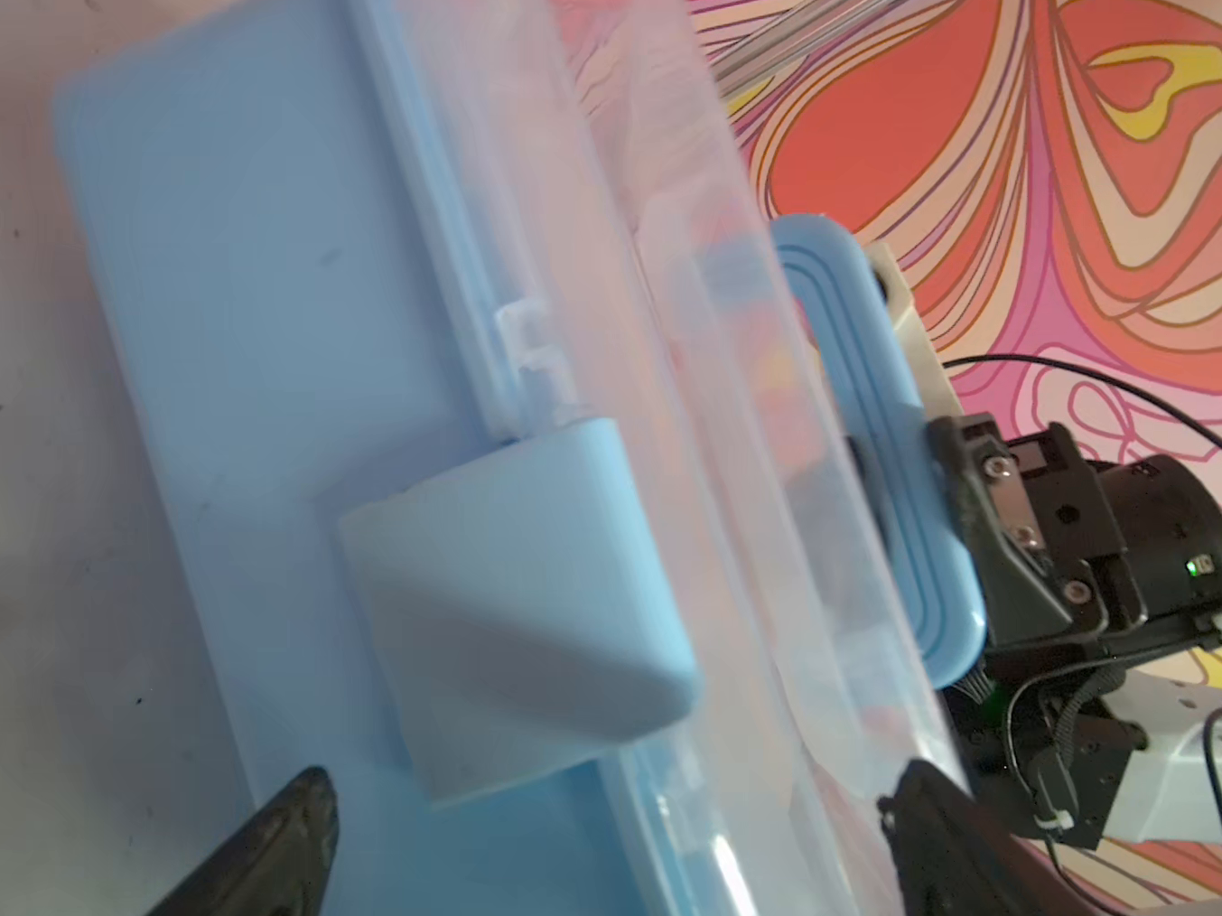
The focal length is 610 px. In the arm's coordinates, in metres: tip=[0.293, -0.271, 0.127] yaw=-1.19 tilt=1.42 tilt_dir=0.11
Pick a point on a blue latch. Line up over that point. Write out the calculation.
Blue latch: at (517, 601)
Going straight down, the gripper lands at: (409, 848)
Offset right in the image ≈ -0.028 m (measured parallel to the ground, though from here the point appears right of the landing spot)
Offset up in the image ≈ 0.020 m
Image right, in the arm's axes = (cos(yaw), sin(yaw)) = (cos(-1.19), sin(-1.19)) = (0.372, -0.928)
Image up, in the arm's axes = (-sin(yaw), cos(yaw)) = (0.928, 0.372)
Move = offset right × image right + offset up × image up = -0.028 × (0.372, -0.928) + 0.020 × (0.928, 0.372) = (0.008, 0.033) m
New position = tip + move = (0.293, -0.271) + (0.008, 0.033) = (0.301, -0.238) m
Length of the move = √(0.008² + 0.033²) = 0.034 m
Lined up before moving (within 0.02 m)? 0.034 ≥ 0.02, so no
